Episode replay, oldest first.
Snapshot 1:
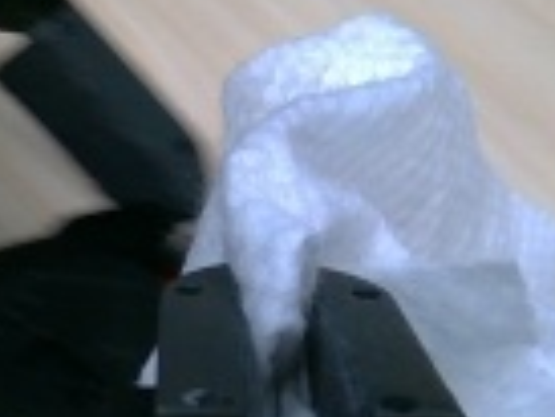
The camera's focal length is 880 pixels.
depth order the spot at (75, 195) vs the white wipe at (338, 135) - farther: spot at (75, 195)
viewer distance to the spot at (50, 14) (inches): 5.3
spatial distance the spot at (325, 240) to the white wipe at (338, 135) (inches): 0.5
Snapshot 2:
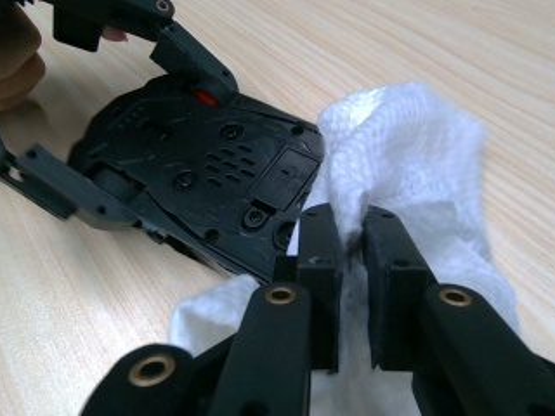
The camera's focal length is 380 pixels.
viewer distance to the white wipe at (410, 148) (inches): 5.1
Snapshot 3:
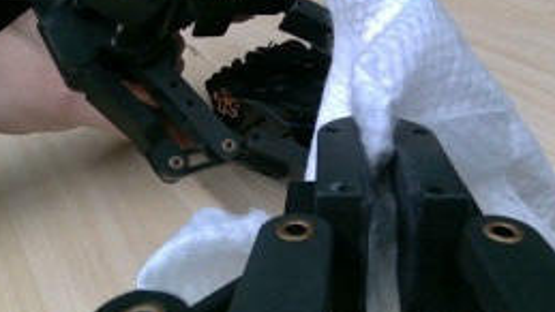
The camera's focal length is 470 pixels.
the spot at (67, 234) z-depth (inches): 10.4
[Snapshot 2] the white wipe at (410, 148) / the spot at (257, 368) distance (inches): 4.0
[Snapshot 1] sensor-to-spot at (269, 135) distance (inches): 4.3
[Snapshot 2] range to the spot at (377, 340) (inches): 2.9
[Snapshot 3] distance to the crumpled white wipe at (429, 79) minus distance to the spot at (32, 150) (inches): -8.6
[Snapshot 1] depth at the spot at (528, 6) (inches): 9.1
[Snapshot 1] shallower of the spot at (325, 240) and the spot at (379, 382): spot at (379, 382)
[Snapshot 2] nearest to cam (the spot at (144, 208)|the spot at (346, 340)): spot at (346, 340)
